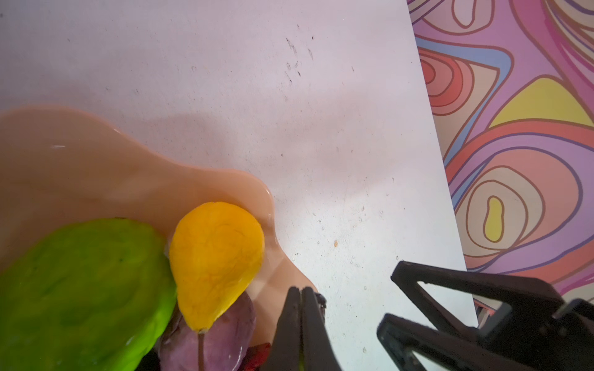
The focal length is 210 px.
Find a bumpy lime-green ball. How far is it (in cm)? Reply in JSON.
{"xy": [87, 292], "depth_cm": 8.5}
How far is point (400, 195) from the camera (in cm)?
33.3
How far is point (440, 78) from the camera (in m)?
0.442
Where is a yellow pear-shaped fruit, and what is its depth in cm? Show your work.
Location: (217, 242)
Opposite edges: (175, 228), (242, 292)
Size in the image = √((242 − 175)² + (292 − 228)²) = 93 px
Real size ≈ 4.8 cm
Distance = focal length × real size / size in the image = 210 × 4.8 / 93 = 10.8 cm
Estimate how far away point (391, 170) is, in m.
0.326
